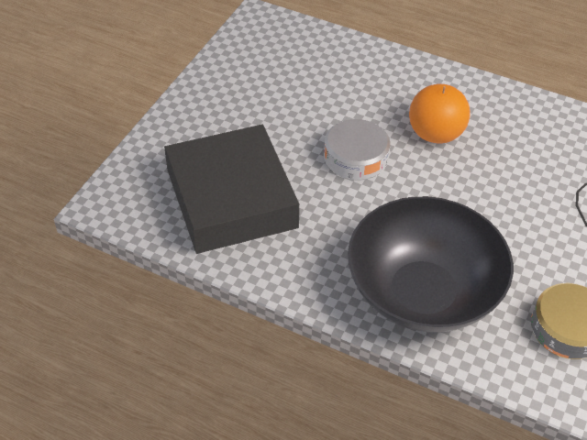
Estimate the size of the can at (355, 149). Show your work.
True size ≈ 8.3 cm
Edge pixels: (324, 149), (389, 149)
Size in the image = 389 - 324 = 65 px
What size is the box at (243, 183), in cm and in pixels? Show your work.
True size ≈ 13.4 cm
Edge pixels: (178, 200), (285, 173)
Size in the image = √((285 - 178)² + (200 - 173)²) = 110 px
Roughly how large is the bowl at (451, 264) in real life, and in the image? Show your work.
True size ≈ 18.4 cm
Edge pixels: (348, 264), (513, 264)
Size in the image = 513 - 348 = 165 px
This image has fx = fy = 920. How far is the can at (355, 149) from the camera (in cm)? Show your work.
Depth = focal length · true size / size in the image = 920 · 8.3 / 65 = 117.5 cm
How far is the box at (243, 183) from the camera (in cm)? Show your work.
Depth = focal length · true size / size in the image = 920 · 13.4 / 110 = 112.1 cm
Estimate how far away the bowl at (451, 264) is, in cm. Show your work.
Depth = focal length · true size / size in the image = 920 · 18.4 / 165 = 102.6 cm
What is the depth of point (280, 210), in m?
1.10
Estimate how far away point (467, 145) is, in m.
1.24
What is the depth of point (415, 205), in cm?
109.8
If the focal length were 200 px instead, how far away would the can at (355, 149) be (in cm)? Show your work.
Depth = focal length · true size / size in the image = 200 · 8.3 / 65 = 25.5 cm
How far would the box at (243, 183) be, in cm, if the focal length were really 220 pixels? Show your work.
Depth = focal length · true size / size in the image = 220 · 13.4 / 110 = 26.8 cm
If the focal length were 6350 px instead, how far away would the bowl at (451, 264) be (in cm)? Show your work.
Depth = focal length · true size / size in the image = 6350 · 18.4 / 165 = 708.1 cm
